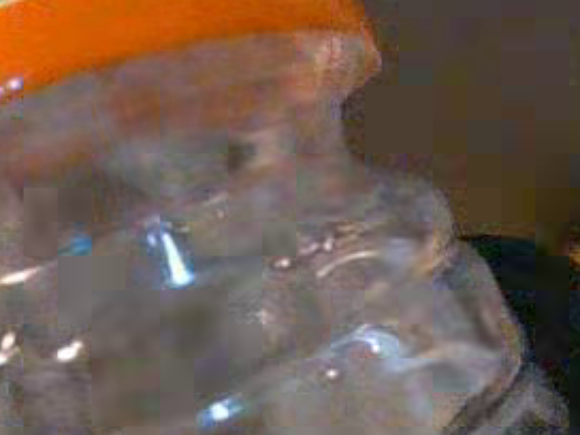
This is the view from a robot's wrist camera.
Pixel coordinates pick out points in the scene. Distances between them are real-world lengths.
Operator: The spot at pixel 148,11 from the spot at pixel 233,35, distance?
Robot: 0.6 centimeters.
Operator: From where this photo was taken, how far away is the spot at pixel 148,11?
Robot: 5.9 centimeters.
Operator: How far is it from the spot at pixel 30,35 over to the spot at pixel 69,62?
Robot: 0.3 centimeters.
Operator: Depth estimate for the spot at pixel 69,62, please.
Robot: 5.6 centimeters.
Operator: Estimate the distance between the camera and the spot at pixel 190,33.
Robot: 5.9 centimeters.
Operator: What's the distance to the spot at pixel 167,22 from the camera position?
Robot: 5.9 centimeters.
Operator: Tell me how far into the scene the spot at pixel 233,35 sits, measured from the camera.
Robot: 6.1 centimeters.
